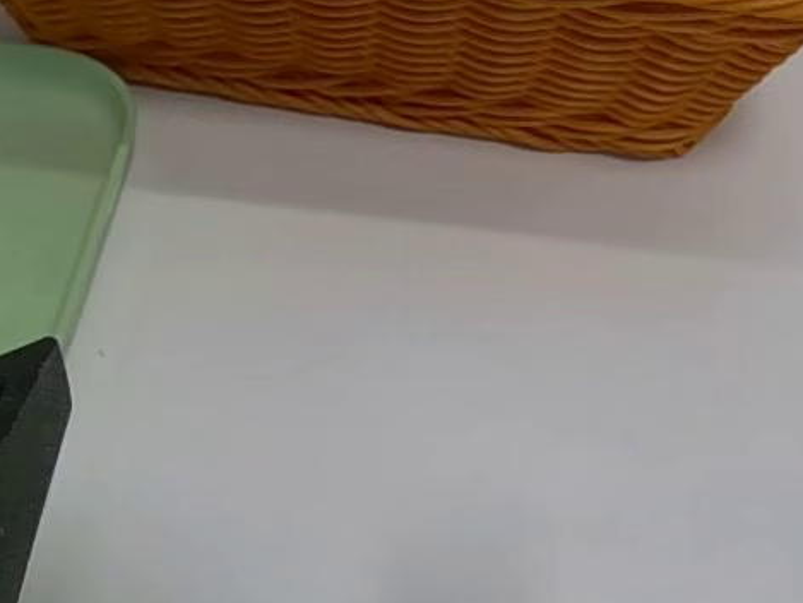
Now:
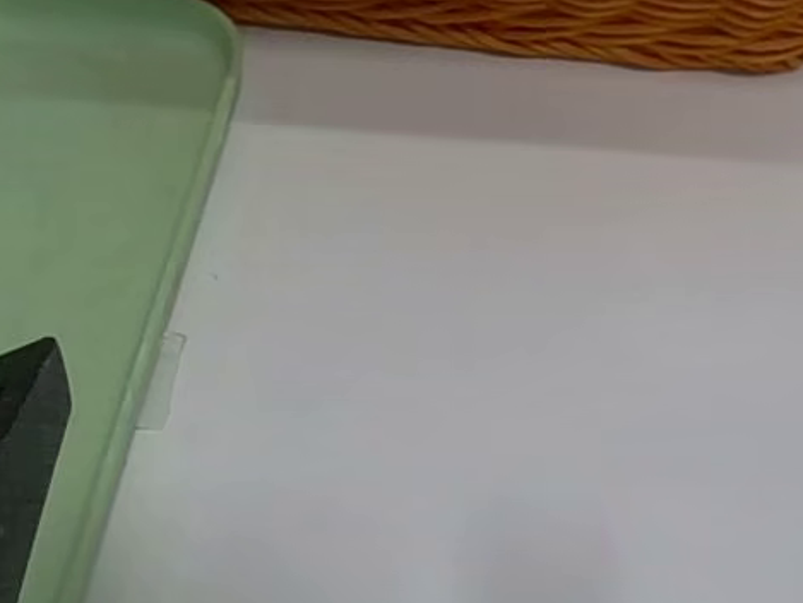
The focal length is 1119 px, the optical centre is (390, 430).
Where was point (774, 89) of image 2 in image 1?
[661, 174]
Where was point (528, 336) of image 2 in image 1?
[419, 422]
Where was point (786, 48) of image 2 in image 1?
[673, 138]
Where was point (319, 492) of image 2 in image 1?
[207, 583]
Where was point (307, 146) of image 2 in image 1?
[201, 216]
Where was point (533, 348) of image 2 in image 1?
[424, 434]
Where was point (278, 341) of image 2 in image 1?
[167, 422]
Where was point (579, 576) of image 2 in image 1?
out of view
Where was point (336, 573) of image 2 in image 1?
out of view
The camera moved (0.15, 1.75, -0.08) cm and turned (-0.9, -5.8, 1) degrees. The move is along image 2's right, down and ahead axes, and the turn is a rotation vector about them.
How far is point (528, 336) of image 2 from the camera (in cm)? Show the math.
Same point in image 1: (419, 422)
Lens distortion: small
Corrected for the turn = (419, 422) rotated by (0.9, 5.8, -1) degrees = (533, 403)
Disparity in y = 403 - 336 = 67 px
Pixels from centre = 403 - 430 = -27 px
Depth = (focal length * move down - pixels from centre * move ahead) / disparity = (1119 * 1.75 - (-27) * (-0.08)) / 67 = (1958.25 - 2.16) / 67 = 1956.09 / 67 = 29.2 cm
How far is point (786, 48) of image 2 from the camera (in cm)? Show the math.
Same point in image 1: (673, 138)
Lens distortion: small
Corrected for the turn = (673, 138) rotated by (0.9, 5.8, -1) degrees = (793, 104)
Disparity in y = 104 - 48 = 56 px
Pixels from centre = 104 - 430 = -326 px
Depth = (focal length * move down - pixels from centre * move ahead) / disparity = (1119 * 1.75 - (-326) * (-0.08)) / 56 = (1958.25 - 26.08) / 56 = 1932.17 / 56 = 34.5 cm
